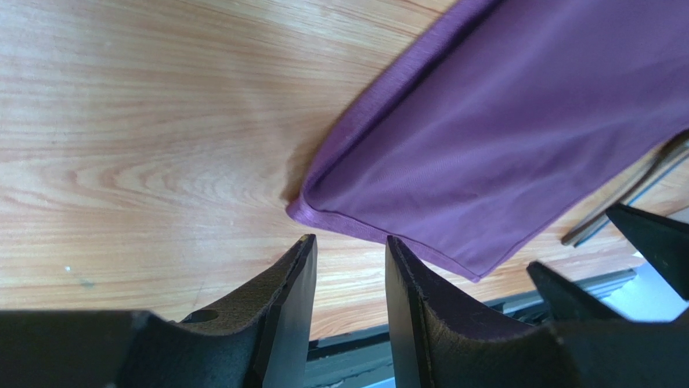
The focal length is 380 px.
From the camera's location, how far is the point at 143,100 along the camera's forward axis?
0.115 m

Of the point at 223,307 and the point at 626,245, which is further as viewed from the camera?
the point at 626,245

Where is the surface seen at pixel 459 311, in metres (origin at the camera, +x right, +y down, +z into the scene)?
(0.024, 0.024, 0.077)

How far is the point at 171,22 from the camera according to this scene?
10.3 cm

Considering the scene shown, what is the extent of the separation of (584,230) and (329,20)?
369mm

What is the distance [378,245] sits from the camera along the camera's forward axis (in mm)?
236

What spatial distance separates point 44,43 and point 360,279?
21.1 cm

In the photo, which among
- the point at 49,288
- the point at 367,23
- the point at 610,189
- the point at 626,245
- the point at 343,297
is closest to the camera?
the point at 367,23

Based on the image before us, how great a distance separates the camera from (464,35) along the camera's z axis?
0.145 metres

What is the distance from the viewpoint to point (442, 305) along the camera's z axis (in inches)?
3.21

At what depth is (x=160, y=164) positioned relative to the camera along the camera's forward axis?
0.437 feet

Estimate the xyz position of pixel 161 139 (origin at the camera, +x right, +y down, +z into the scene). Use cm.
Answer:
(-6.1, -1.8, 12.7)

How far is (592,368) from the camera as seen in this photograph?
3.0cm

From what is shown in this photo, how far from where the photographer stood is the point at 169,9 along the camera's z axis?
0.100m

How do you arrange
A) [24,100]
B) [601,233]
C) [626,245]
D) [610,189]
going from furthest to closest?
[626,245] > [601,233] > [610,189] > [24,100]

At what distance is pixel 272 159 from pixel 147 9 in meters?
0.067

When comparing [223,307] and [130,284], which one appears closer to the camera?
[223,307]

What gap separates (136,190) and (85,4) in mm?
64

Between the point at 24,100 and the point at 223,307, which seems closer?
the point at 223,307

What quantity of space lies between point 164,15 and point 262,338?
89 millimetres

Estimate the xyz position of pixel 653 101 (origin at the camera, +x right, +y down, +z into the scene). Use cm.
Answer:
(19.7, -5.8, 23.3)

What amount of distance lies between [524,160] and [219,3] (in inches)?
7.65

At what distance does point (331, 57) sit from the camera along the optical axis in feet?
0.424
